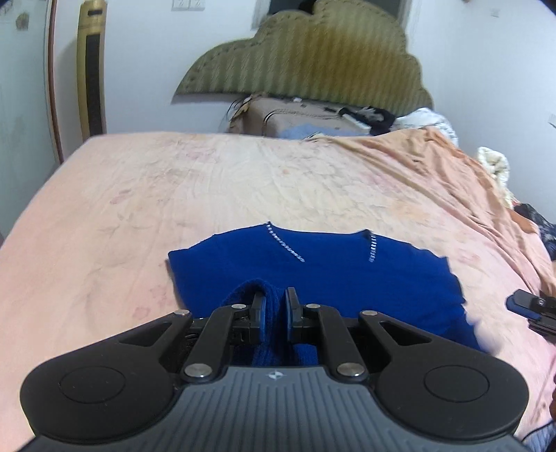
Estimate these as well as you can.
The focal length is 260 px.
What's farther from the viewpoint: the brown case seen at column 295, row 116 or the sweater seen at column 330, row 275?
brown case
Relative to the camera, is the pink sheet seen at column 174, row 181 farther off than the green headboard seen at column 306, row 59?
Nope
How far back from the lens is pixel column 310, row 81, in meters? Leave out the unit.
1.389
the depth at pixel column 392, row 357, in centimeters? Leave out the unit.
6.2
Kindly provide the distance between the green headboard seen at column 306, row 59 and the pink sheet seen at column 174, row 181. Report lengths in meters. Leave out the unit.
1.266
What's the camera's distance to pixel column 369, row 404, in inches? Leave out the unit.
1.8
